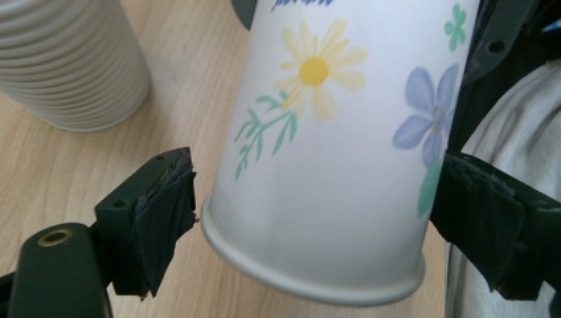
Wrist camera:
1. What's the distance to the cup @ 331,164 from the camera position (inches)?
Roughly 2.2 inches.
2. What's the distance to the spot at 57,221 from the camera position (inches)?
Roughly 6.3 inches.
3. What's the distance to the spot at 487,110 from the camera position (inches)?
Roughly 9.3 inches.
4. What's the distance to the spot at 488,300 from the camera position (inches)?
Roughly 7.1 inches.
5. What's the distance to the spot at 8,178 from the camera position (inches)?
Roughly 6.3 inches.
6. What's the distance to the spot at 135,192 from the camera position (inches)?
Roughly 2.6 inches.
